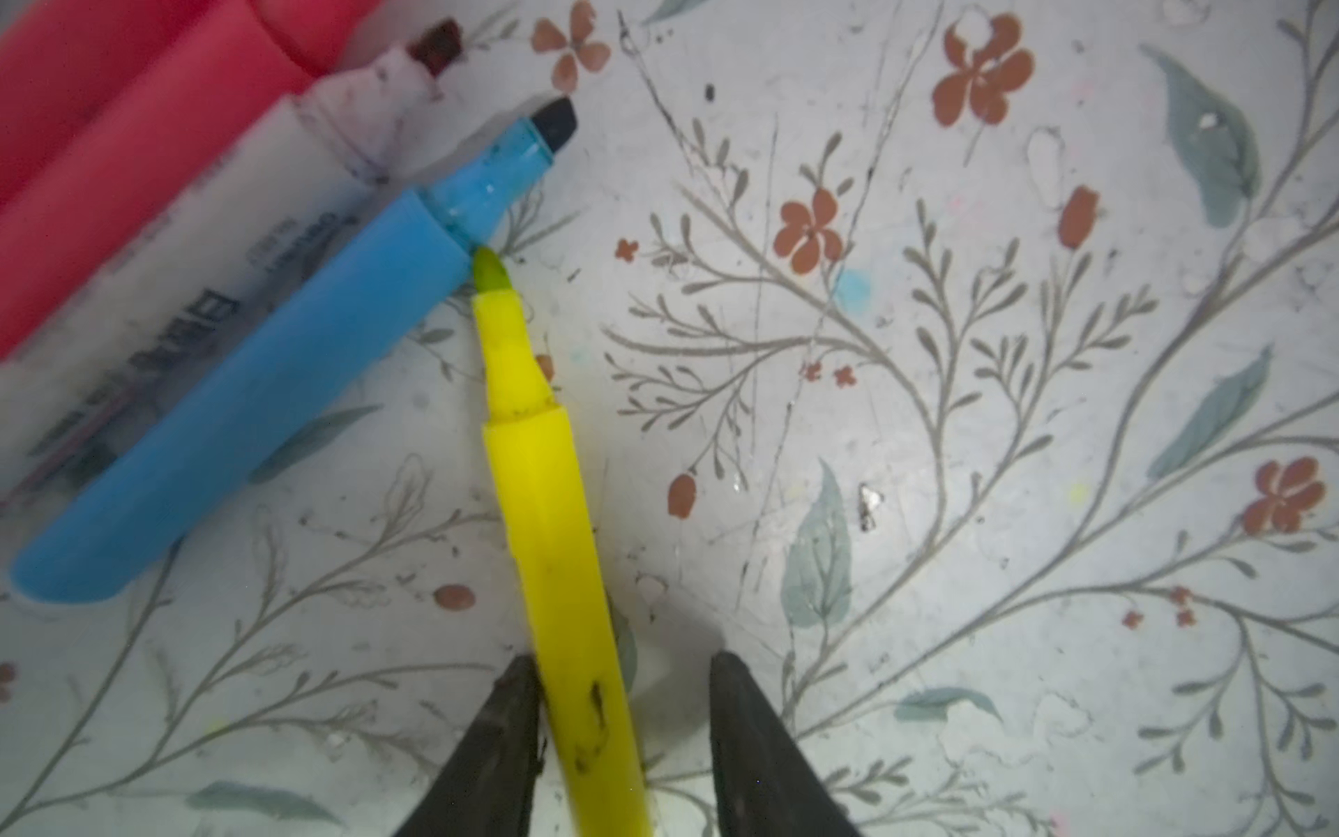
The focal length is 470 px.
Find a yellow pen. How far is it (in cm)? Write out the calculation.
Location: (551, 522)
Opposite edges: (511, 554), (593, 536)
Apparent size = √((593 − 511)² + (554 − 536)²) = 84 px
Physical size ≈ 1.4 cm
Distance = focal length × physical size / apparent size = 470 × 1.4 / 84 = 7.8 cm
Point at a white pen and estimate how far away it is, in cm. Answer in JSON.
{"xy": [182, 253], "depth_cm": 7.0}
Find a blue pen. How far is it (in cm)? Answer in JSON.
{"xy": [239, 405], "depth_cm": 7.5}
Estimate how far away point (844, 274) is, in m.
0.08
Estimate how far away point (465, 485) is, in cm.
9.1
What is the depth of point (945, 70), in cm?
7.8
